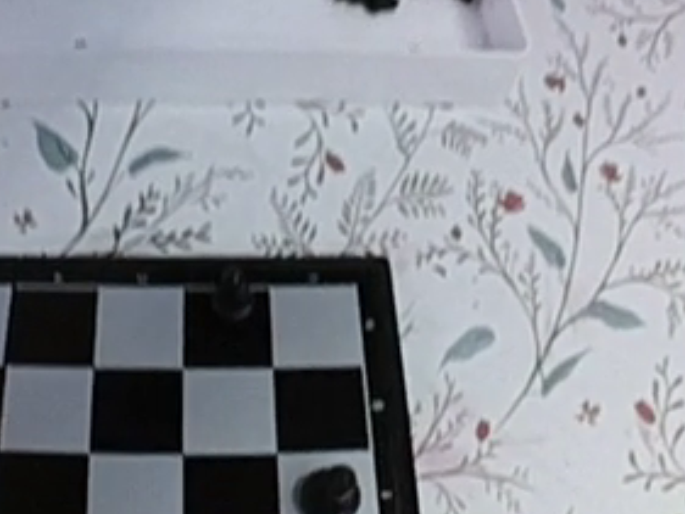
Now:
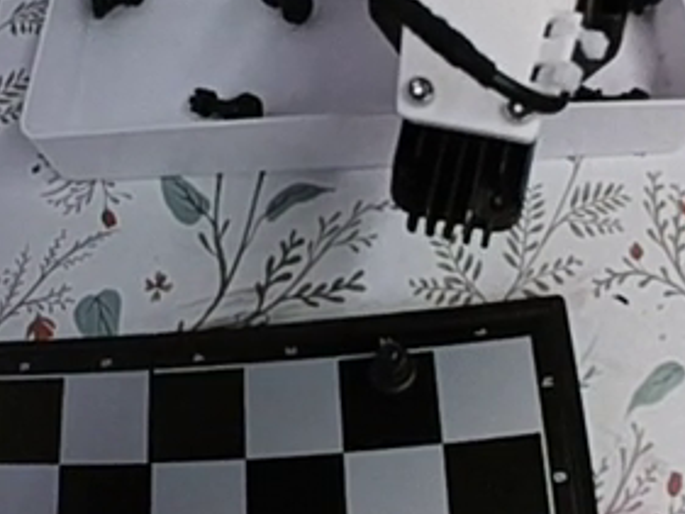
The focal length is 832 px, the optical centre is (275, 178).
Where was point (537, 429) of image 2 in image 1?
[359, 363]
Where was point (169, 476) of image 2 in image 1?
[22, 379]
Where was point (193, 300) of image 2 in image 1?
[56, 236]
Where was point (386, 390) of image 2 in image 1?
[225, 316]
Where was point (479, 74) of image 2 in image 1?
moved
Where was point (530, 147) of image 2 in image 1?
moved
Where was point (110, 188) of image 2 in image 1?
out of view
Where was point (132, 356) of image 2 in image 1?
out of view
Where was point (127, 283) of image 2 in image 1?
out of view
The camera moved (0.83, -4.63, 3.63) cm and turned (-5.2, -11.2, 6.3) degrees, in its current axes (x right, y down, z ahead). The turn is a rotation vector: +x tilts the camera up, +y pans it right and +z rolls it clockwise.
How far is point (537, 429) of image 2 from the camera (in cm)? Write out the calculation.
Same point in image 1: (359, 363)
Lens distortion: too large to triangulate
Estimated depth: about 24.6 cm
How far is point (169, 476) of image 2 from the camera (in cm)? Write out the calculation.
Same point in image 1: (22, 379)
Lens distortion: too large to triangulate
Estimated depth: about 25.8 cm
